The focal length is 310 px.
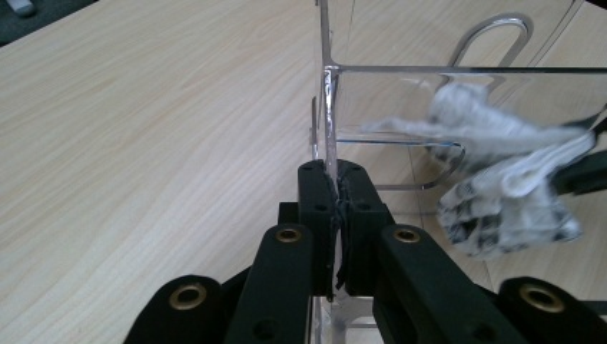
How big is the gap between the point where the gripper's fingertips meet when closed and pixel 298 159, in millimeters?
145

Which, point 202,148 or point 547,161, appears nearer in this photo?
point 547,161

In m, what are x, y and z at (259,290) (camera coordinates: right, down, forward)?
(-0.008, 0.022, 0.057)

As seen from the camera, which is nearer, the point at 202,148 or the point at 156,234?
the point at 156,234

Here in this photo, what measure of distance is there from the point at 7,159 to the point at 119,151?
0.086 meters

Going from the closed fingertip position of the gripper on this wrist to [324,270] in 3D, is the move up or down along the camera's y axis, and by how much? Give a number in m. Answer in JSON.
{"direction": "down", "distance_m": 0.018}

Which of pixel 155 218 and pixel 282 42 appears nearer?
pixel 155 218

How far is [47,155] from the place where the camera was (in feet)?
0.821

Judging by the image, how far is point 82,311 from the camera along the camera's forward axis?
198 millimetres

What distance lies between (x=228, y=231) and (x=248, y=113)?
0.353 feet

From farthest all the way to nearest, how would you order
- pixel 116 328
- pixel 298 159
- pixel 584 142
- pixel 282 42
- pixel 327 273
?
pixel 282 42 > pixel 298 159 > pixel 116 328 > pixel 584 142 > pixel 327 273

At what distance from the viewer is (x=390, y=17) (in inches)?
13.36

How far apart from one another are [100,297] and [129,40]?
0.249 metres

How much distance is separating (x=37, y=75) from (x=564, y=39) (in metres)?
0.539

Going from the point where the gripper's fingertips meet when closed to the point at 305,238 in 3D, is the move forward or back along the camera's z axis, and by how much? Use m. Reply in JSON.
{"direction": "back", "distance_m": 0.041}

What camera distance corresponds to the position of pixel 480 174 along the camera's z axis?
0.523ft

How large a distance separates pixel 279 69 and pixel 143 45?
142 mm

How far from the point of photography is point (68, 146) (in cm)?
25.5

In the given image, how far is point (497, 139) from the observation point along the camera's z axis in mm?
162

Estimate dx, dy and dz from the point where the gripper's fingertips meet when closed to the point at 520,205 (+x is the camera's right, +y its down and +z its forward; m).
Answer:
(0.096, 0.009, 0.037)

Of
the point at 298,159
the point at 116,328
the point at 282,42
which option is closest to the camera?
the point at 116,328

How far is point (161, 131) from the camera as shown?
265mm

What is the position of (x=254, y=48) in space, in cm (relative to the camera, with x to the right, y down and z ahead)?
(-5.0, -12.7, 31.6)

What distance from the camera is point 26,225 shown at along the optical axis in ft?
0.731

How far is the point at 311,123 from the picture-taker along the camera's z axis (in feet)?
0.900

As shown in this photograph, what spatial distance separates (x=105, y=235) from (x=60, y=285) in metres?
0.039

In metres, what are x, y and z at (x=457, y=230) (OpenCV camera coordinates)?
(0.090, 0.034, 0.181)
